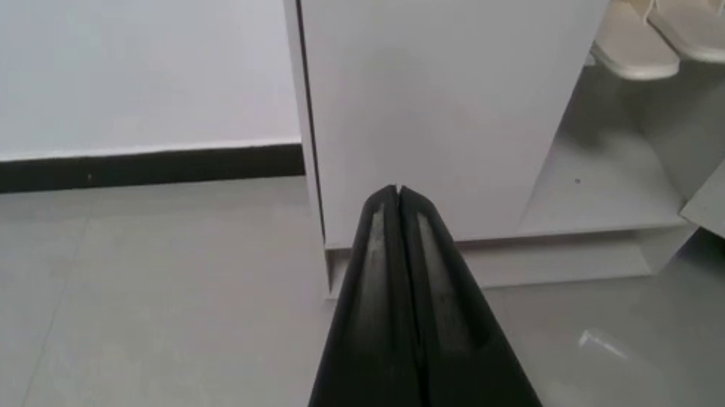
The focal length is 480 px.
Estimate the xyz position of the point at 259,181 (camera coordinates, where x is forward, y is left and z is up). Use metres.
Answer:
(0.875, 0.189, 0.040)

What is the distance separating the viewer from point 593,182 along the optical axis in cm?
69.6

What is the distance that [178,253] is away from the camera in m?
0.788

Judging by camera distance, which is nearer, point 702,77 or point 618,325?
point 702,77

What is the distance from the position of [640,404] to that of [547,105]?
0.467 metres

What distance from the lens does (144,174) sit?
0.838m

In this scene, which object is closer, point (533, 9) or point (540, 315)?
point (533, 9)

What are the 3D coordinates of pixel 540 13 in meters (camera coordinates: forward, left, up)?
(0.412, -0.150, 0.161)

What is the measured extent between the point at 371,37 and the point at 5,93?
0.628m

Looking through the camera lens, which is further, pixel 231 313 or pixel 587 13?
pixel 231 313

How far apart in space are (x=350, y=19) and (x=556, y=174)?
1.434 ft

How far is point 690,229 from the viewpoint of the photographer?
0.681m

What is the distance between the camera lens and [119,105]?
2.469 ft

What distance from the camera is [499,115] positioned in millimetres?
491

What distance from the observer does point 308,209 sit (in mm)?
846

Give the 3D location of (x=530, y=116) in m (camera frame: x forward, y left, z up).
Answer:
(0.496, -0.171, 0.089)

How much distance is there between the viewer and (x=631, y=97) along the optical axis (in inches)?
29.91

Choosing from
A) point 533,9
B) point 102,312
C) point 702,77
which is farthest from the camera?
point 102,312

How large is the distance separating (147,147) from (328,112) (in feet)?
1.582

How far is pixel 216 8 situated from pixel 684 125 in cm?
65.6

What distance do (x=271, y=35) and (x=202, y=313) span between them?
42.8 centimetres

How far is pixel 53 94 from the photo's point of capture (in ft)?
2.387

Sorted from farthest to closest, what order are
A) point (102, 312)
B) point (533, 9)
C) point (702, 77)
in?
1. point (102, 312)
2. point (702, 77)
3. point (533, 9)
